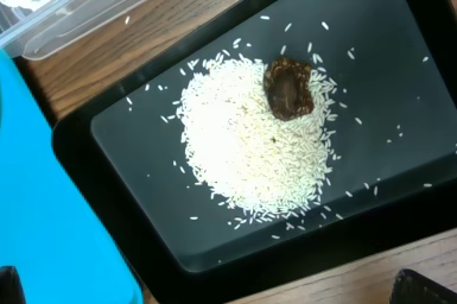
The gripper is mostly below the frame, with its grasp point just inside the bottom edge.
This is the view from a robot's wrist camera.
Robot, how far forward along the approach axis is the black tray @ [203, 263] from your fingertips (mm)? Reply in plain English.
Measured along the approach axis, the fingertips are short of the black tray @ [203, 263] by 197 millimeters.

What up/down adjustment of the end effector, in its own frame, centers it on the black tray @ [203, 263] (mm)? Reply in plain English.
For the arm to point straight at the black tray @ [203, 263], its up/down shift in the end effector's frame is 164 millimeters down.

